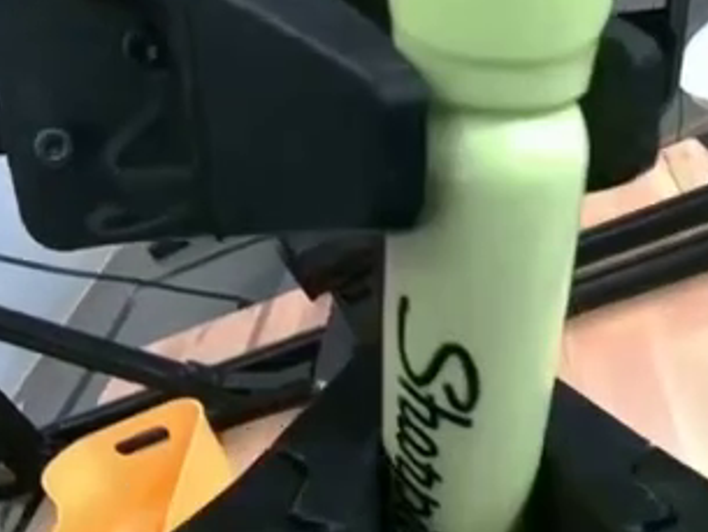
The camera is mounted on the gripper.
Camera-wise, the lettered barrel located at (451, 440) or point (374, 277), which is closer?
the lettered barrel located at (451, 440)

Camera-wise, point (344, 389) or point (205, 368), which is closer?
point (344, 389)

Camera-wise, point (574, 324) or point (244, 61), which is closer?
point (244, 61)

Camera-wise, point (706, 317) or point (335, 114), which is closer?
point (335, 114)

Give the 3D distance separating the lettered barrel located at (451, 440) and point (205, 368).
about 594 millimeters

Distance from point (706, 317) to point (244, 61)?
about 469 millimeters

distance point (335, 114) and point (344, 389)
about 39 millimeters

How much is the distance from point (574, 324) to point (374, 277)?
about 149 millimeters

